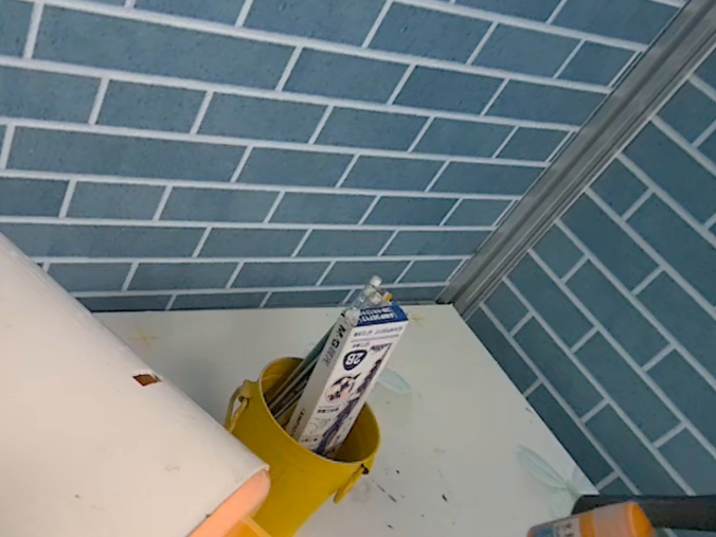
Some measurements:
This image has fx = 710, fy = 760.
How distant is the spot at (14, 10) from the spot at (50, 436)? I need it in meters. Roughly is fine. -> 0.33 m.
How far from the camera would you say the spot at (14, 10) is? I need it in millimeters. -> 445 mm.
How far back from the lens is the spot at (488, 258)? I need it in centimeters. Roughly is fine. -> 102 cm.
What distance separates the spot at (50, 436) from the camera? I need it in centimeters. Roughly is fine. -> 22 cm.
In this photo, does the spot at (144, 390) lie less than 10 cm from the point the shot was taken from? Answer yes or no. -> No.
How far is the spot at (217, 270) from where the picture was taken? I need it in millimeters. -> 746 mm.
